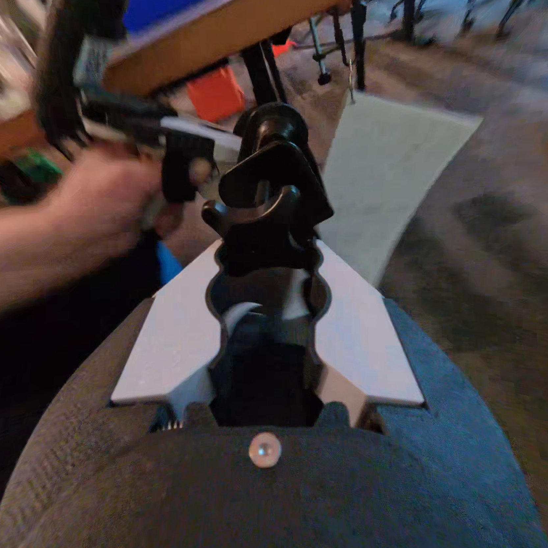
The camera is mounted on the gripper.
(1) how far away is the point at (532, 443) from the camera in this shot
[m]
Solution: 0.563 m
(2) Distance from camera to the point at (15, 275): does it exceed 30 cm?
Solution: no
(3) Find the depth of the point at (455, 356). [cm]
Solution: 69.1 cm
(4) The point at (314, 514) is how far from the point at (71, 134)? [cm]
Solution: 28.1 cm
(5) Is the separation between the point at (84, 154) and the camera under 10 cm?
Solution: no
